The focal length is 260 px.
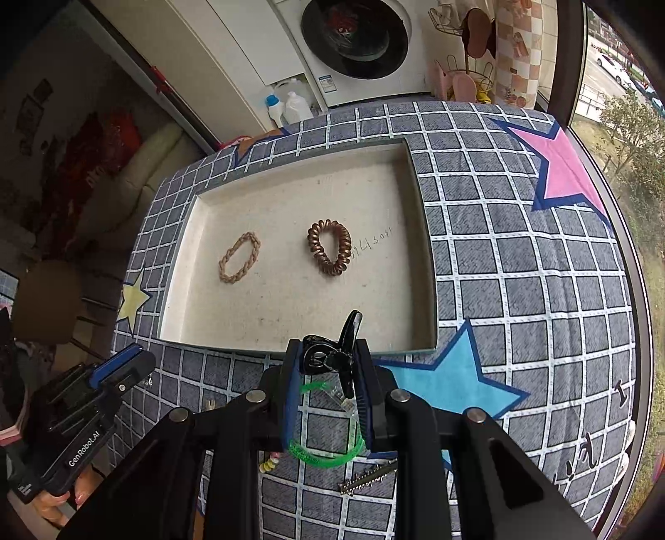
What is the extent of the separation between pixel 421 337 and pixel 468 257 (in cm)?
8.3

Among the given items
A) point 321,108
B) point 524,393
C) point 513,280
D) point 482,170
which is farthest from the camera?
point 321,108

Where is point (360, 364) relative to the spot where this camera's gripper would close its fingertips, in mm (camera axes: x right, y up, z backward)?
(12, 6, 36)

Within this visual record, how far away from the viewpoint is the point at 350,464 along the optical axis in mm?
174

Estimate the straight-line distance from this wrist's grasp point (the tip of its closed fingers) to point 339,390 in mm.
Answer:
88

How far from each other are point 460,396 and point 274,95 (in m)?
1.468

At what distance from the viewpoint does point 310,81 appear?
102.4 cm

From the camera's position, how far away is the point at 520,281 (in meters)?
0.174

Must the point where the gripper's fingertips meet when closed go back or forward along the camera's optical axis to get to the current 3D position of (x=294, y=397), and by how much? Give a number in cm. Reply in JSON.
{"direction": "back", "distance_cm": 4.8}

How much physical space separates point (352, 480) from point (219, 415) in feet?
0.549

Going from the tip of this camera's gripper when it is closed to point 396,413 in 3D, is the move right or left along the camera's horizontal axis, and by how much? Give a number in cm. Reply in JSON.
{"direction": "right", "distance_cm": 2.0}

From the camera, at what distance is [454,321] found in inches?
7.35

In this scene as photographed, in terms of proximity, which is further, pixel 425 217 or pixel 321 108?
pixel 321 108

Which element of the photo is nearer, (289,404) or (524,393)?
(289,404)

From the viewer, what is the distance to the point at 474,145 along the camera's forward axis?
231mm

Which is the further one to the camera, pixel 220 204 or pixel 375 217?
pixel 220 204

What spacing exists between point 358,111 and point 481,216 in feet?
0.761

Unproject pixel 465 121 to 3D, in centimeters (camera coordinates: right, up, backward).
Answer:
(18.1, 21.0, -24.5)

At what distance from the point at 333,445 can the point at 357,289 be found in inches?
5.38

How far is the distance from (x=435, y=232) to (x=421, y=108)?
20.4 cm

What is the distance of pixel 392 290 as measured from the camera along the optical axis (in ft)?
0.688

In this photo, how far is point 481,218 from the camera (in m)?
0.205

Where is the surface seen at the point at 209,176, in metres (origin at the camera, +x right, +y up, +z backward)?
(-0.198, 0.183, -0.378)

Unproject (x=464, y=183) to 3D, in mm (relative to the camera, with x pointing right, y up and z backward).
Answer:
(144, 103, -221)

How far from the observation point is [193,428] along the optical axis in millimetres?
60

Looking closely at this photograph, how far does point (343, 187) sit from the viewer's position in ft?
0.872

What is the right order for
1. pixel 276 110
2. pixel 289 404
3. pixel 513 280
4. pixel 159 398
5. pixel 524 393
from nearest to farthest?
pixel 289 404
pixel 524 393
pixel 513 280
pixel 159 398
pixel 276 110
